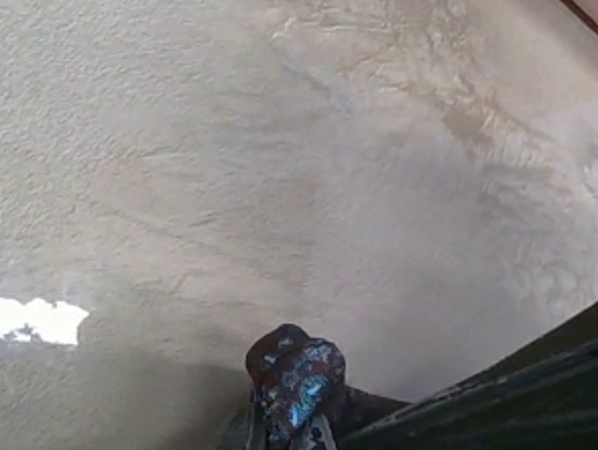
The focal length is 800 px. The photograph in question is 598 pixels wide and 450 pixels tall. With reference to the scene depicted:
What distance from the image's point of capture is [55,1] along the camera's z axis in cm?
15.6

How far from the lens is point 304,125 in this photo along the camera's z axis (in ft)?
0.639

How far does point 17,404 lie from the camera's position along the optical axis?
0.452 ft

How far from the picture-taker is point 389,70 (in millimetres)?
220

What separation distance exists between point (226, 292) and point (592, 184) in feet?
0.569

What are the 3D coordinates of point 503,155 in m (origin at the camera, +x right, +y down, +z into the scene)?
(0.065, -0.022, 0.252)

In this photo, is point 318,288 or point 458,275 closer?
point 318,288

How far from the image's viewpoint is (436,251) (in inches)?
8.75

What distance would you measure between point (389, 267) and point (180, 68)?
75 millimetres

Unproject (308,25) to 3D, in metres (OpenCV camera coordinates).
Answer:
(0.002, -0.049, 0.201)

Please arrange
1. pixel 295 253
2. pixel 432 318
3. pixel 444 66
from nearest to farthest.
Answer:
pixel 295 253, pixel 432 318, pixel 444 66

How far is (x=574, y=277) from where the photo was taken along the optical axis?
27.2cm

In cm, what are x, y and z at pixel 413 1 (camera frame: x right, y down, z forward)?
(3.3, -6.3, 23.1)

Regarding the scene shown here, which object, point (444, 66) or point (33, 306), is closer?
point (33, 306)

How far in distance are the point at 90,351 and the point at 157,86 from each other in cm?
5.6

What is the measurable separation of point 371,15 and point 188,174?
0.257 ft

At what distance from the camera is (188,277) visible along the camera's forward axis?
166mm

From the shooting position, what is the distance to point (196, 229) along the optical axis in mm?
169

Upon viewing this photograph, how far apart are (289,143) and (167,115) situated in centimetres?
3.4

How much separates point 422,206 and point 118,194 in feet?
0.307

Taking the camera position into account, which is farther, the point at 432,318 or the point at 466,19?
the point at 466,19

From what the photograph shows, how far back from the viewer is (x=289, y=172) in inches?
7.45

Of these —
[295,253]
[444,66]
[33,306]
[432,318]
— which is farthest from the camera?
[444,66]
